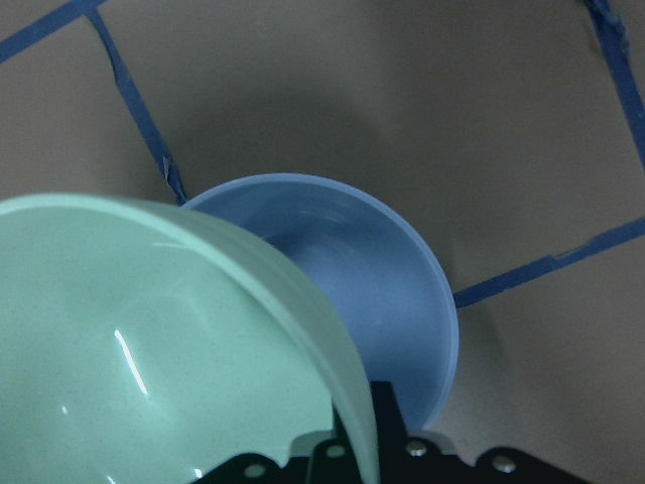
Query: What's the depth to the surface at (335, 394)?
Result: ~12.2 cm
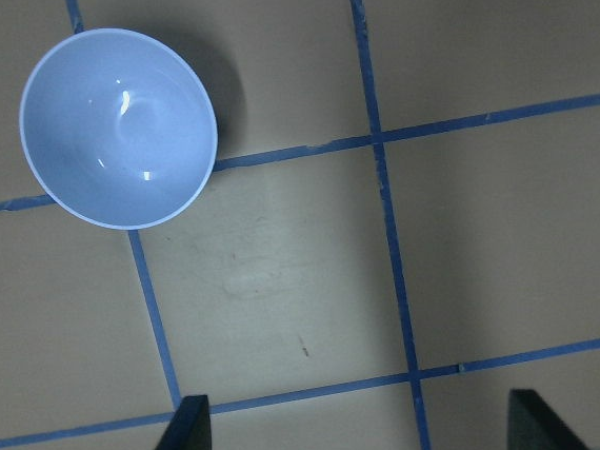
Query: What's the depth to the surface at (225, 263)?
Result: ~46.6 cm
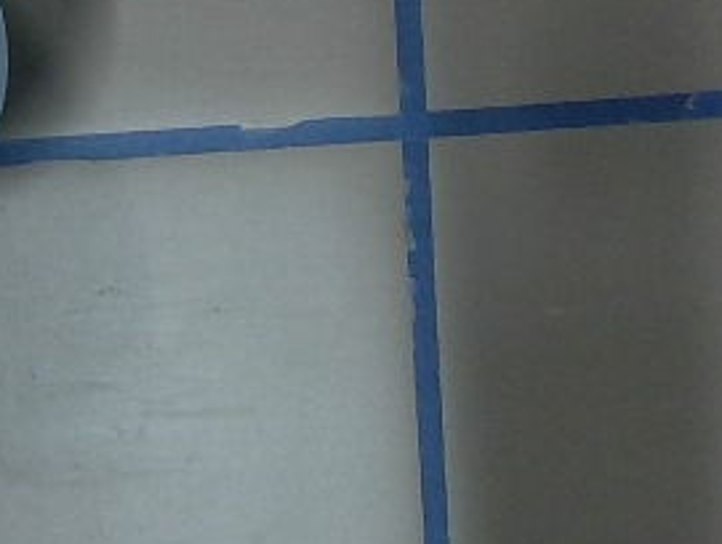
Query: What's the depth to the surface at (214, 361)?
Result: ~47.0 cm
